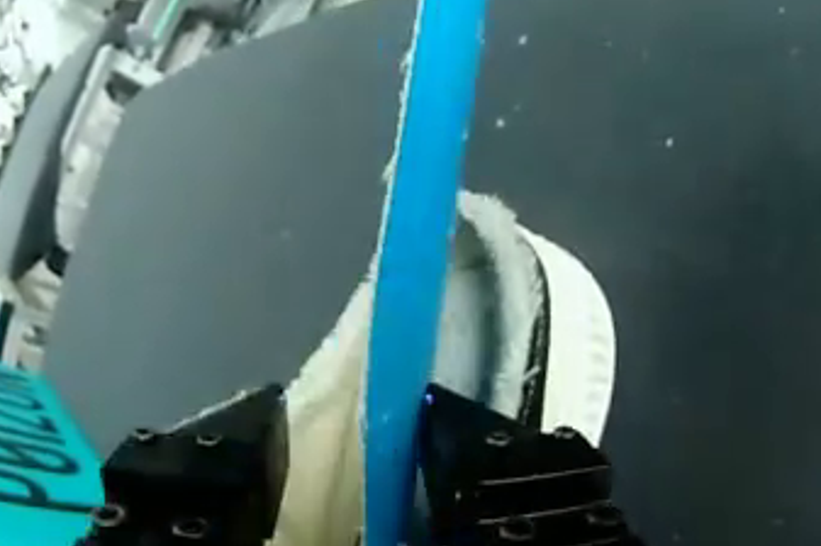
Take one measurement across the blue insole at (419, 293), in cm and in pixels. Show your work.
Actual size: about 1.4 cm
Opposite edges: (374, 288), (445, 296)
Size in pixels = sqrt((445 - 374)^2 + (296 - 288)^2) = 71 px
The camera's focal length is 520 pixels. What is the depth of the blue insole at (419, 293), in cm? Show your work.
Distance = focal length * actual size / size in pixels = 520 * 1.4 / 71 = 10.3 cm
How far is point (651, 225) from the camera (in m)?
0.152
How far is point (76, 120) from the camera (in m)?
1.070
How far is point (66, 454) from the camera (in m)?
0.328
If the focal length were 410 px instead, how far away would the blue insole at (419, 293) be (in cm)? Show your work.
Distance = focal length * actual size / size in pixels = 410 * 1.4 / 71 = 8.1 cm
